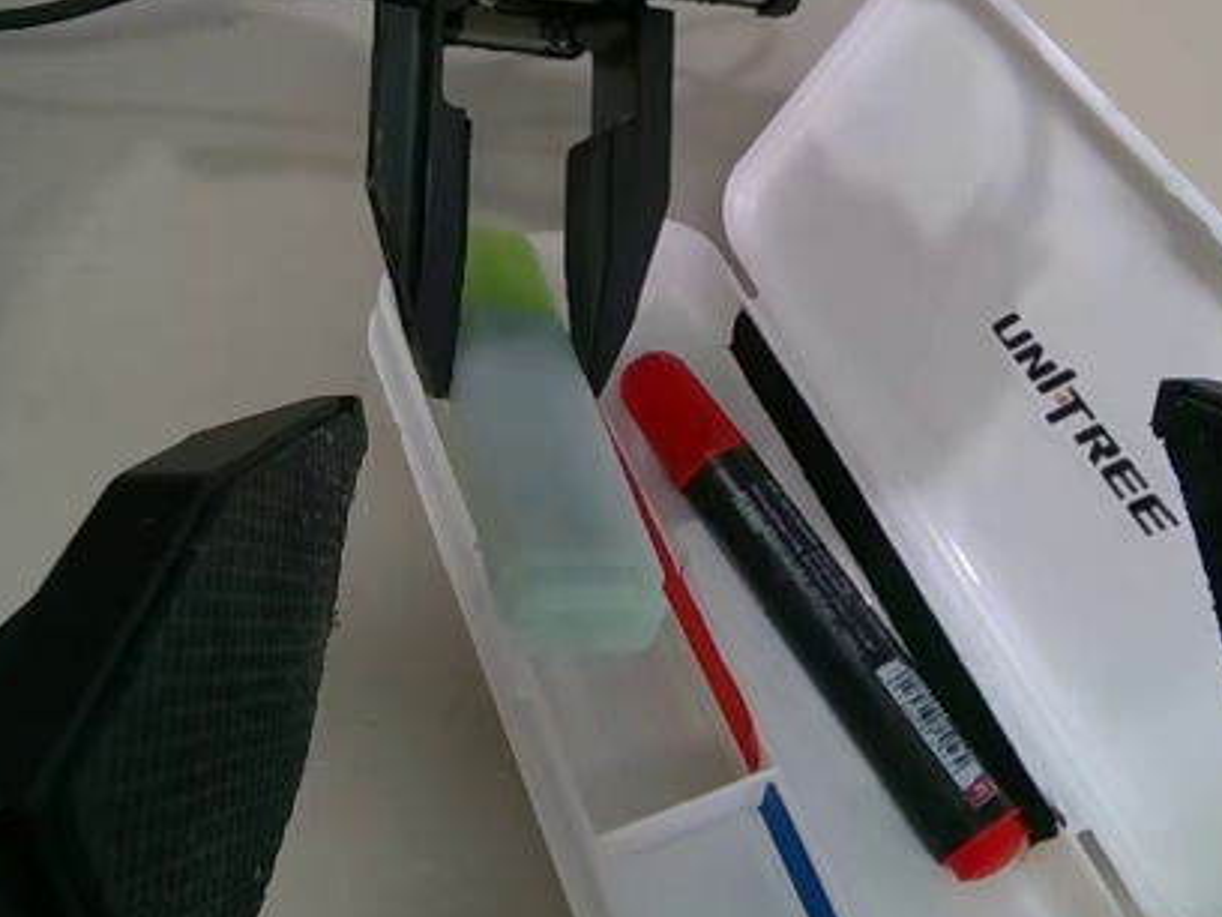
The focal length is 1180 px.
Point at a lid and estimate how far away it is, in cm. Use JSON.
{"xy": [983, 268], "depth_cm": 24.6}
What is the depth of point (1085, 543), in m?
0.225
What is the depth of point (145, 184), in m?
0.287
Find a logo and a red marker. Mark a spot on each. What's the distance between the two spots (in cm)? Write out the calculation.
Logo: at (1064, 409), depth ≈ 22.9 cm
Red marker: at (971, 828), depth ≈ 21.0 cm
Offset in the image plane ≈ 7.7 cm
Depth offset = 22.9 - 21.0 = 1.9 cm
Total distance = √(offset in the image plane² + depth offset²) = √(7.7² + 1.9²) = 7.9 cm
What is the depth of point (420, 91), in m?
0.205
